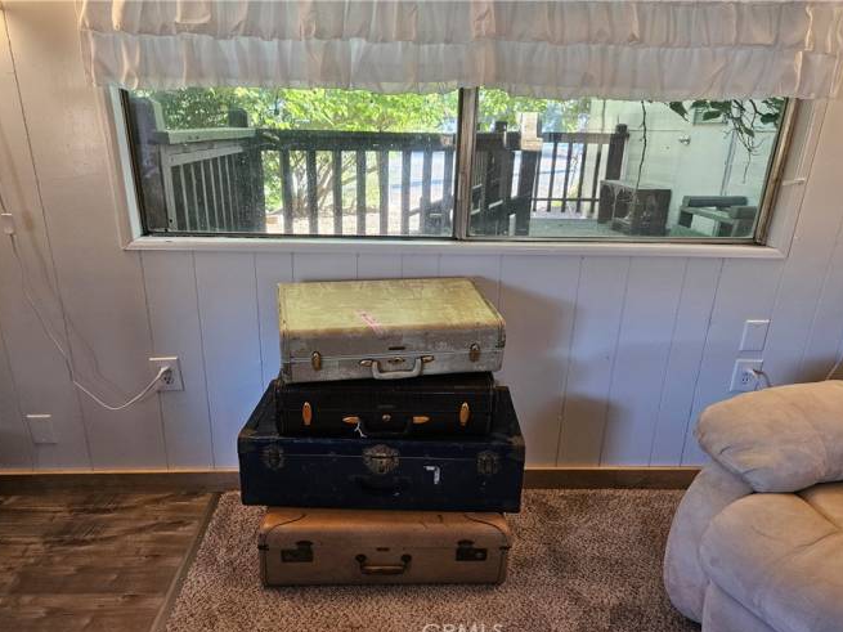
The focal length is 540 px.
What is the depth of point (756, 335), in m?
1.724
